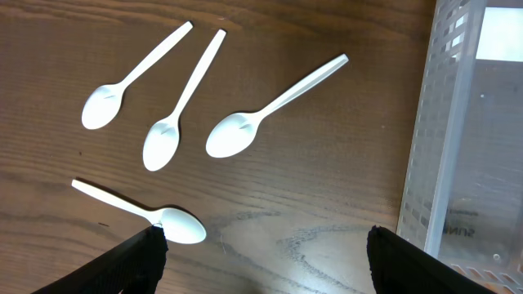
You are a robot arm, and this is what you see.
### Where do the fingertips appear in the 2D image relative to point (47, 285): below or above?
Above.

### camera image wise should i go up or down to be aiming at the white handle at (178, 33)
Up.

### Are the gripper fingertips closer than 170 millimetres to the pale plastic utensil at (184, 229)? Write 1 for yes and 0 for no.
0

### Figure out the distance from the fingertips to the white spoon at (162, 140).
224 millimetres.

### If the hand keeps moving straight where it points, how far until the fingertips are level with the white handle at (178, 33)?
230 millimetres.

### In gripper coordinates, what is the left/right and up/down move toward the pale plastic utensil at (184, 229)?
87 millimetres left; 137 millimetres down.

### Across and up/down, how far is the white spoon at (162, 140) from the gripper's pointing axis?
110 millimetres left; 47 millimetres down.

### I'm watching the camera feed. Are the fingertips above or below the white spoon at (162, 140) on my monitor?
Below.

